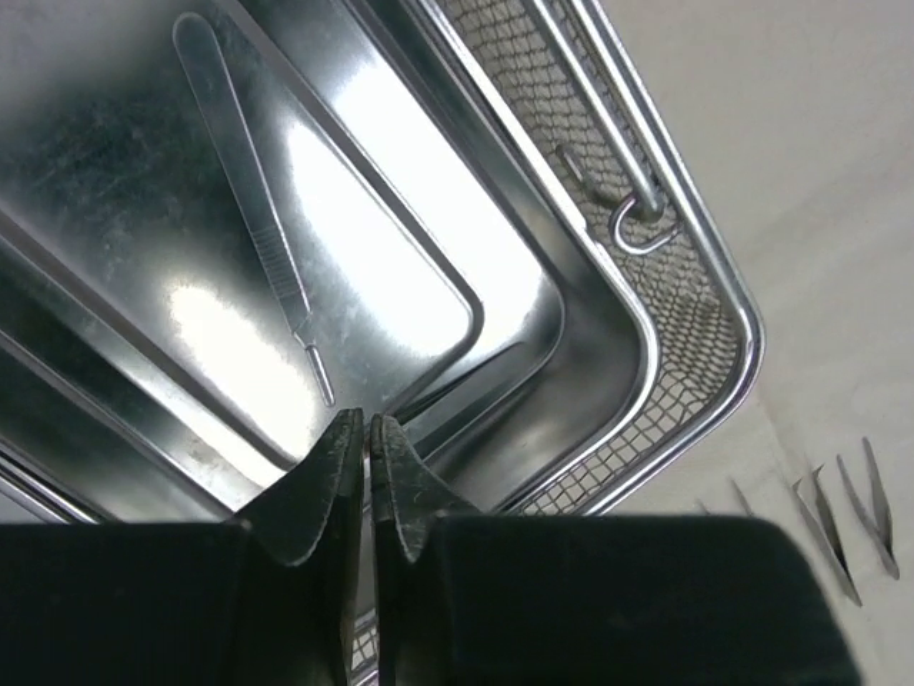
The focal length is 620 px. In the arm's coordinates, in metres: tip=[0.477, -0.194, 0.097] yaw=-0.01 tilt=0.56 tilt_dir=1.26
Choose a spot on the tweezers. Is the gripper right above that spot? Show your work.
Tweezers: pixel (876, 525)
Going straight down, the gripper lands at: (329, 331)
Gap right in the picture ≈ 0.278 m
Gap up in the picture ≈ -0.124 m
Picture right, in the arm's axes = (cos(yaw), sin(yaw)) = (cos(-0.01), sin(-0.01)) = (1.000, -0.010)
Picture up, in the arm's axes = (-sin(yaw), cos(yaw)) = (0.010, 1.000)
Move = gap right × picture right + gap up × picture up = 0.278 × (1.000, -0.010) + (-0.124) × (0.010, 1.000) = (0.277, -0.127) m
Goal = tip + move = (0.477, -0.194) + (0.277, -0.127) = (0.754, -0.321) m
Length of the move = √(0.277² + (-0.127)²) = 0.305 m
Lined up (within 0.02 m)? 0.305 ≥ 0.02, so no
